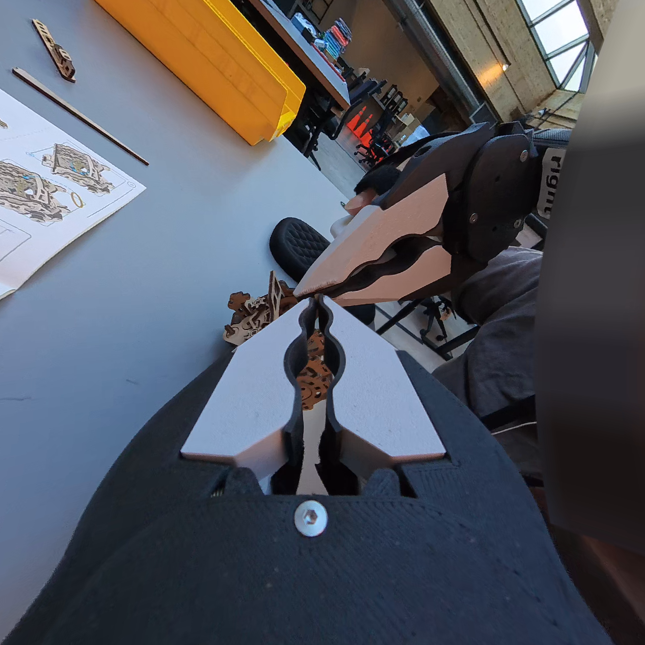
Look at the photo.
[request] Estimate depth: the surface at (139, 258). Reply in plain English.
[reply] Its depth is about 20.9cm.
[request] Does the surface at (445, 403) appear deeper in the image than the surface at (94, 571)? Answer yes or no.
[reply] Yes.
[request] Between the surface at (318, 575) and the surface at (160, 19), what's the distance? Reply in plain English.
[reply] Somewhere around 61.1cm.
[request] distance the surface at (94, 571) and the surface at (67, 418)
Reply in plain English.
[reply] Around 12.3cm, point to point.
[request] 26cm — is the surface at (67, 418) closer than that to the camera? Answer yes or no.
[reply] Yes.
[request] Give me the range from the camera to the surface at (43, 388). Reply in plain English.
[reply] Depth: 13.4cm.
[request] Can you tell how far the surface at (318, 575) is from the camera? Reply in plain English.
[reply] I'd say 4.3cm.
